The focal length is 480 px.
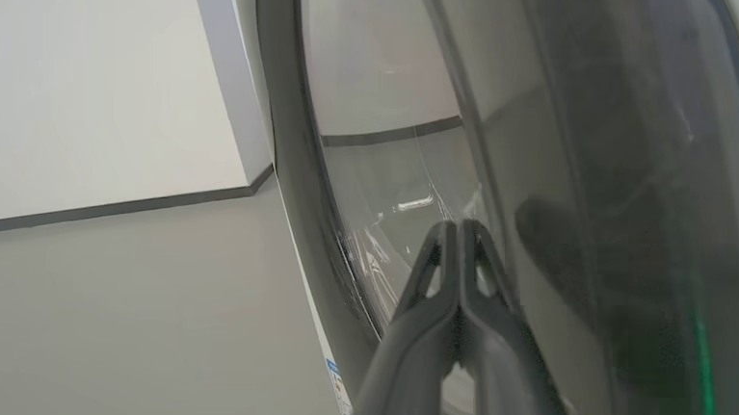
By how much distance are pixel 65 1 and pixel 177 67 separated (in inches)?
13.96

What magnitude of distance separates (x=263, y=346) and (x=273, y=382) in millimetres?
103

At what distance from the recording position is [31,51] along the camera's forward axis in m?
1.517

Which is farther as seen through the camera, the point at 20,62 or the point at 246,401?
the point at 20,62

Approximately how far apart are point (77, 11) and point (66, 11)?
0.031m

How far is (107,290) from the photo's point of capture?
120.8 centimetres

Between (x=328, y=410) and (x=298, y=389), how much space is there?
0.072m

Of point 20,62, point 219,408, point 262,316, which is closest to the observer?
point 219,408

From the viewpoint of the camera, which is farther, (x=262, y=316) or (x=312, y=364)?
(x=262, y=316)

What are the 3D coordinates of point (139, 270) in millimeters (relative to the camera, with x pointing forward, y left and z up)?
(1294, 565, -150)

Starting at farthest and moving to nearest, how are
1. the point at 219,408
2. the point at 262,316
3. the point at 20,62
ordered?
the point at 20,62, the point at 262,316, the point at 219,408

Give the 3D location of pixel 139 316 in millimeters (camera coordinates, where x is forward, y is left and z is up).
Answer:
(1084, 470, -220)

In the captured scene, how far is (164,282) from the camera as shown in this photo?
120.0cm

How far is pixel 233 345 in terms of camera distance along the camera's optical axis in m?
0.927

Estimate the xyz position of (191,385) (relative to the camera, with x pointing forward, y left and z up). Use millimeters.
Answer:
(850, 284, -286)

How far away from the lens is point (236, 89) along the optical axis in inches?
62.88

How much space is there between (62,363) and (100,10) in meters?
1.020

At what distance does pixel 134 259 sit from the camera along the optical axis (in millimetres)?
1348

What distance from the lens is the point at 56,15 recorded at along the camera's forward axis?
4.823ft

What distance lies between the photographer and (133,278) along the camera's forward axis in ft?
4.095

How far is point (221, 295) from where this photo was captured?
1.107m

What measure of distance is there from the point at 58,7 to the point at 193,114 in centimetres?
47.5
